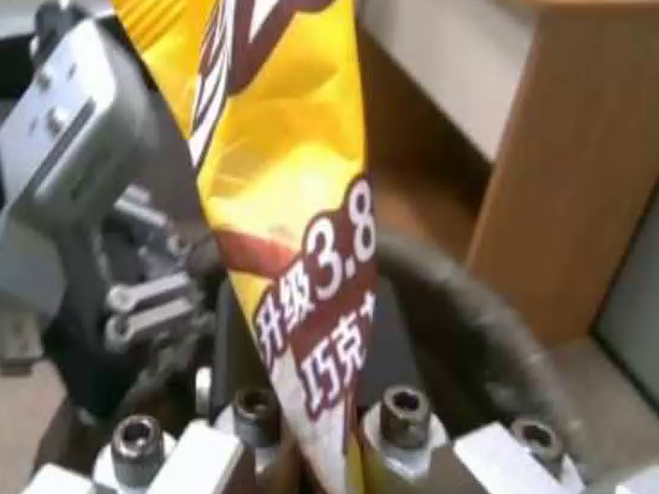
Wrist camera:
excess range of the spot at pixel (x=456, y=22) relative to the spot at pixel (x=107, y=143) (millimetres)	610
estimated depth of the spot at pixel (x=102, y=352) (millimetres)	237
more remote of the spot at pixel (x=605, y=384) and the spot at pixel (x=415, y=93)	spot at pixel (x=415, y=93)
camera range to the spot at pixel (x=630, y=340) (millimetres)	1016
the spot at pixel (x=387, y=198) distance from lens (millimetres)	1121
